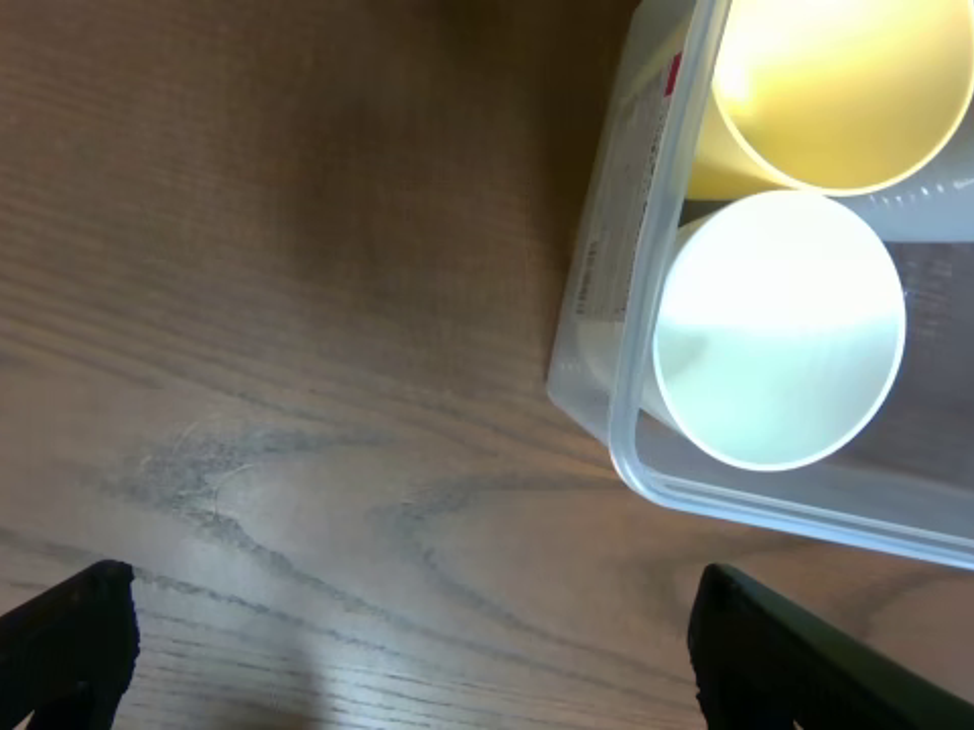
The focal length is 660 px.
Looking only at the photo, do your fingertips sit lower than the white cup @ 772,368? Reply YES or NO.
YES
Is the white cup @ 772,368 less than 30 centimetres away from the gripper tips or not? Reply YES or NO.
YES
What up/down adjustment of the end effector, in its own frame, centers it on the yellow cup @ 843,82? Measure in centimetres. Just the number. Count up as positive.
+6.3
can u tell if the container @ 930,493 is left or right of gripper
right
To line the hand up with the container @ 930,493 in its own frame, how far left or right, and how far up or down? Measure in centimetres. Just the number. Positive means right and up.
+23.5, -10.5
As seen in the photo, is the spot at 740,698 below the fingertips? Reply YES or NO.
YES
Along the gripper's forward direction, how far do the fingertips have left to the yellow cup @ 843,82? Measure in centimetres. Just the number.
16.6
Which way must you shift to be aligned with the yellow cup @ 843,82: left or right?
right
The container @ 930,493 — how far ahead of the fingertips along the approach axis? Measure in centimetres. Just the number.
16.9
